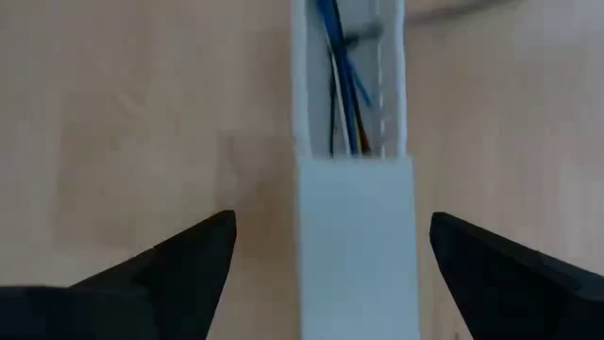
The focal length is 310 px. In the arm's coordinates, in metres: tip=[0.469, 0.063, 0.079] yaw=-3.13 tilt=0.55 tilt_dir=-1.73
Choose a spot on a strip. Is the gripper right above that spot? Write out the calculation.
Strip: pixel (354, 236)
Where the gripper would land: (321, 224)
Offset right in the image ~ 0.015 m
Offset up in the image ~ -0.005 m
Image right, in the arm's axes = (cos(yaw), sin(yaw)) = (cos(-3.13), sin(-3.13)) = (-1.000, -0.012)
Image up, in the arm's axes = (-sin(yaw), cos(yaw)) = (0.012, -1.000)
Move = offset right * image right + offset up * image up = 0.015 * (-1.000, -0.012) + (-0.005) * (0.012, -1.000) = (-0.015, 0.005) m
Goal = tip + move = (0.469, 0.063) + (-0.015, 0.005) = (0.454, 0.068) m
Distance to move = sqrt((-0.015)**2 + 0.005**2) = 0.016 m
Lined up (within 0.02 m)? 0.016 < 0.02, so yes
